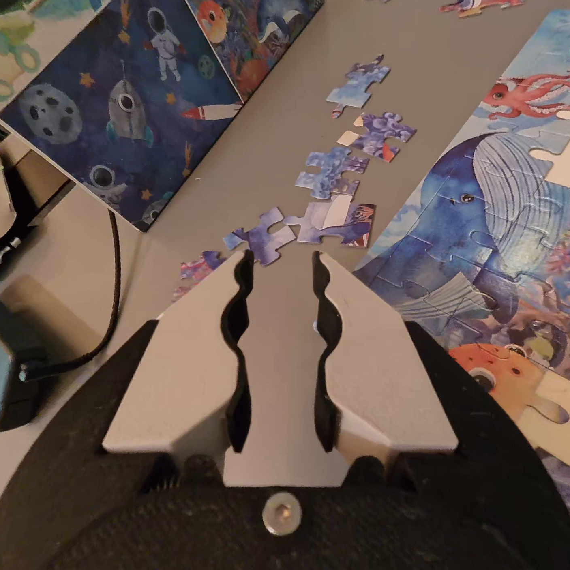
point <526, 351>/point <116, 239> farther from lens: point <116, 239>
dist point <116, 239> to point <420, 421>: 10.0 inches
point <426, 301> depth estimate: 7.2 inches
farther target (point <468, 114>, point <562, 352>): point <468, 114>
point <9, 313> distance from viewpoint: 9.2 inches
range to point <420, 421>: 2.6 inches
